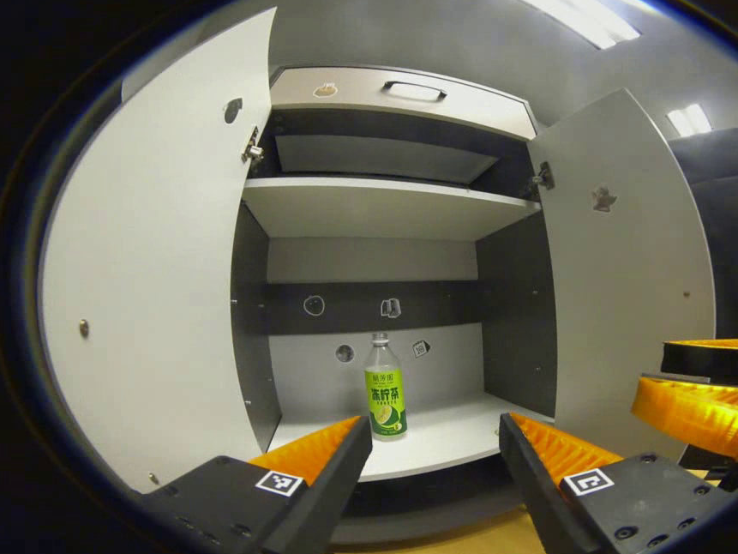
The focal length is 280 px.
Question: the bottle at (385, 389) further from lens than the surface at (338, 416)
Answer: no

Question: Report the depth value at the drawer at (402, 98).
Answer: roughly 39.1 cm

Question: Figure out whether the cabinet at (385, 208) or the surface at (321, 269) is nearer the camera.
Answer: the cabinet at (385, 208)

Question: Measured from the camera, is the surface at (468, 164) farther than the surface at (492, 138)?
Answer: yes

Question: Estimate, in the real 3D scene, the distance from the drawer at (402, 98) to the cabinet at (385, 208).
Answer: roughly 23.9 cm

Question: Let me check the distance from the surface at (338, 416) to the bottle at (385, 389).
Answer: roughly 20.7 cm

Question: If you measured straight from the surface at (418, 442) to the surface at (385, 350) with a ruler, what would you get?
Answer: roughly 19.7 cm

